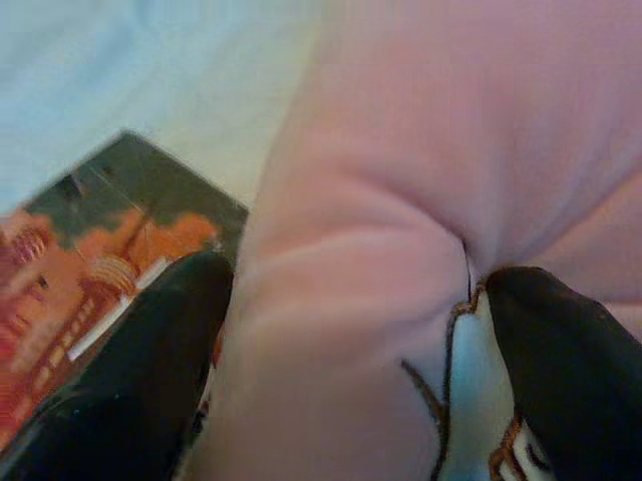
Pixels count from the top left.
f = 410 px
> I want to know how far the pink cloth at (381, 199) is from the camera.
8.3 centimeters
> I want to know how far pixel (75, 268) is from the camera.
13.4 centimeters
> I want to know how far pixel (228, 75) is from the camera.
19.9 centimeters
